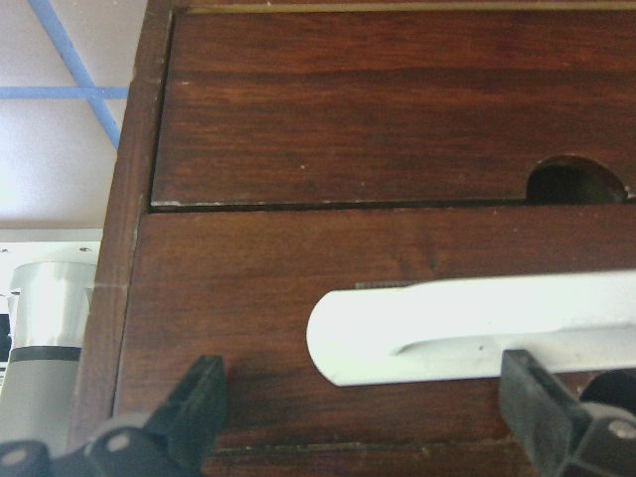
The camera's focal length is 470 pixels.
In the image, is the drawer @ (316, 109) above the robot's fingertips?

Yes.

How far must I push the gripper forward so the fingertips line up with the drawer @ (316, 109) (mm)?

48 millimeters.

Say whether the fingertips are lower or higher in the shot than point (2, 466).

Higher.

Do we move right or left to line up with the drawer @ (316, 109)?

Left.

